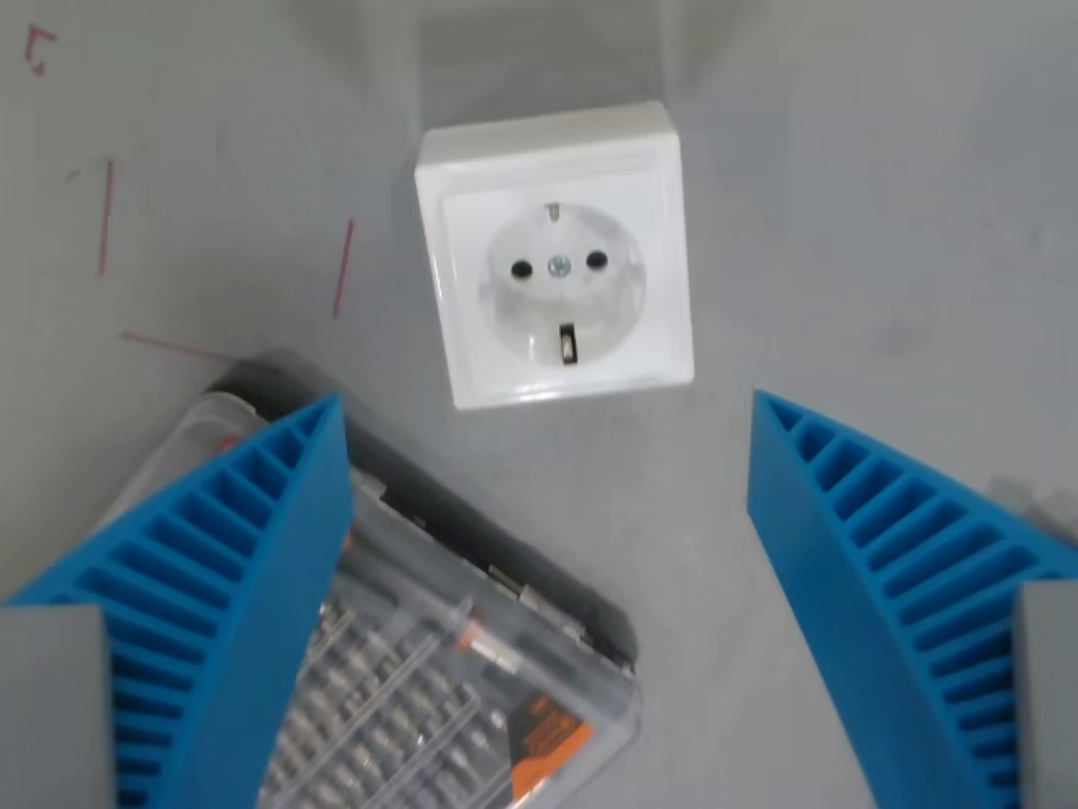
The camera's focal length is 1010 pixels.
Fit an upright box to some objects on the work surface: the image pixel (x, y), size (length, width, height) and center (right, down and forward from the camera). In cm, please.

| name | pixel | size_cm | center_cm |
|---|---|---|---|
| white power socket | [556, 243] | [6.3, 6.0, 4.9] | [0.5, -4.1, 26.3] |

